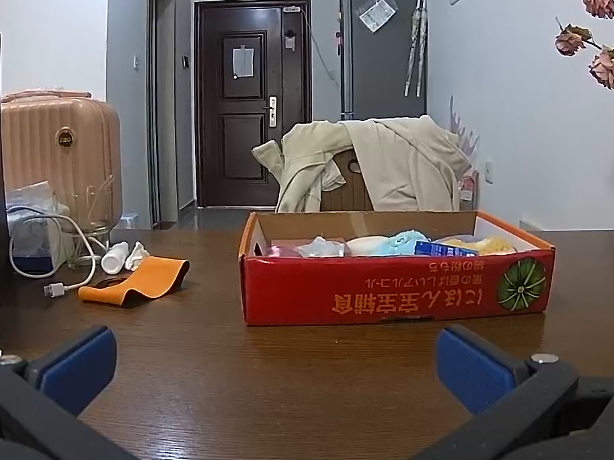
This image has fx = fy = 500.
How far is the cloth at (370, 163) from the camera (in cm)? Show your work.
True size ≈ 59.0 cm
Edges: (262, 164), (470, 163)
Size in the image = √((470 − 262)² + (164 − 163)²) = 208 px
Distance from the camera = focal length × true size ÷ size in the image = 500 × 59.0 ÷ 208 = 141.8 cm
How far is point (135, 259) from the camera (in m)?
0.645
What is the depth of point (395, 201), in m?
1.346
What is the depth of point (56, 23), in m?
2.759
